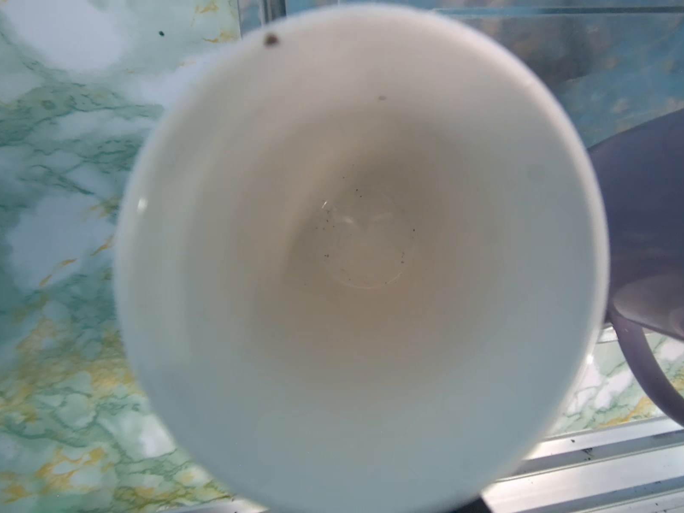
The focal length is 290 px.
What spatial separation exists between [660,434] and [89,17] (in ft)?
1.256

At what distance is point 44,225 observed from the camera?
0.157 metres

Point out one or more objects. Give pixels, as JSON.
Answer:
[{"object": "light blue mug", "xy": [357, 266]}]

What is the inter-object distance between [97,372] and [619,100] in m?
0.308

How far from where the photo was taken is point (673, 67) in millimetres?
133

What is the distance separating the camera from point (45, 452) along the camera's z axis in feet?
0.559

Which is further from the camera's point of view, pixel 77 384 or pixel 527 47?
pixel 77 384

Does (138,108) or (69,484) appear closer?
(138,108)

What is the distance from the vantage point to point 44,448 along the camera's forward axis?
0.170m

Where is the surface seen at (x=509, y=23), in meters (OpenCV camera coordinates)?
(0.090, -0.117, 0.135)

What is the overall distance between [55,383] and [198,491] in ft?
0.280

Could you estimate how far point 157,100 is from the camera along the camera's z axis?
148 millimetres

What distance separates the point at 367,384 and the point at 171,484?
5.81 inches

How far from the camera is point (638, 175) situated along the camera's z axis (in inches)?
3.35

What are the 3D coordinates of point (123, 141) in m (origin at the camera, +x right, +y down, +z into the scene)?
(-0.102, -0.052, 0.151)

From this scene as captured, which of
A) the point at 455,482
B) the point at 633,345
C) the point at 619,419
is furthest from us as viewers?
the point at 619,419

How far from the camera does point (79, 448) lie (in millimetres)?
170

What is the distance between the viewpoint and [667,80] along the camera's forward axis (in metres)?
0.134
